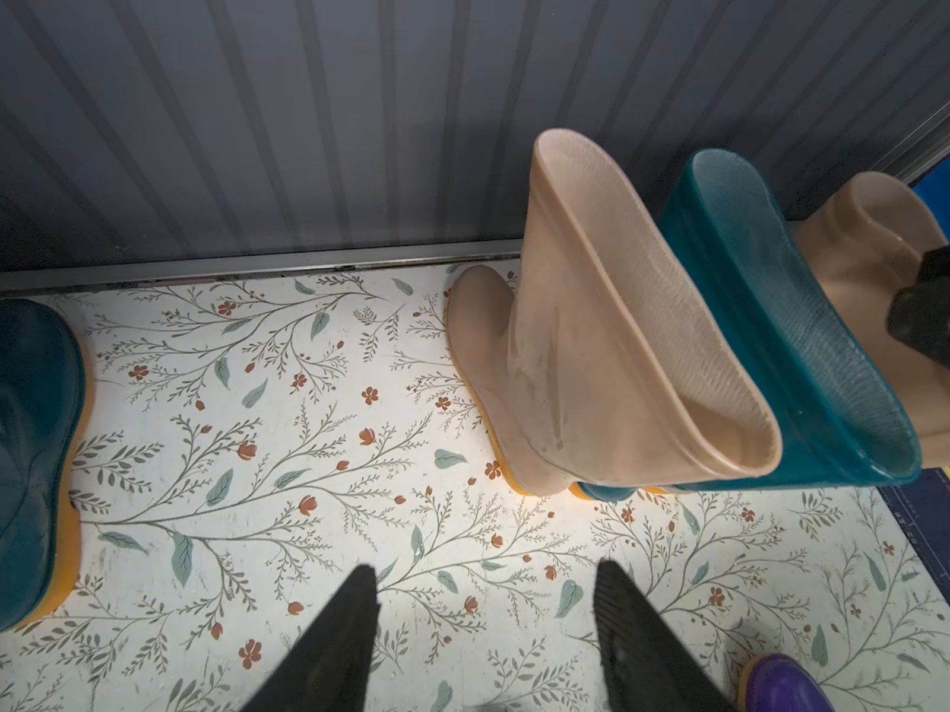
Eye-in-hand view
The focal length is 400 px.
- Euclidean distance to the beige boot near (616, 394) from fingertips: 10.9 cm
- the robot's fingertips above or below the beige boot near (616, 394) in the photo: below
